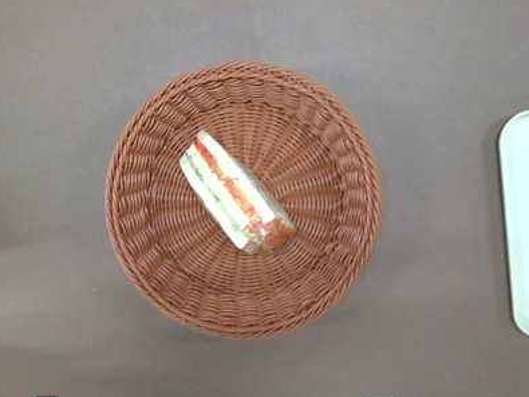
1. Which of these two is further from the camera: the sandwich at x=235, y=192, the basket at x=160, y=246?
the basket
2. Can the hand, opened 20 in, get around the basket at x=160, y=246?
yes
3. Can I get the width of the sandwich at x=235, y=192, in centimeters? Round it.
5 cm
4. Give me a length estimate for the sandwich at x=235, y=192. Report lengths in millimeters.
142 mm
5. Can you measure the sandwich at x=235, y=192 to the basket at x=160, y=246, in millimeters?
141 mm
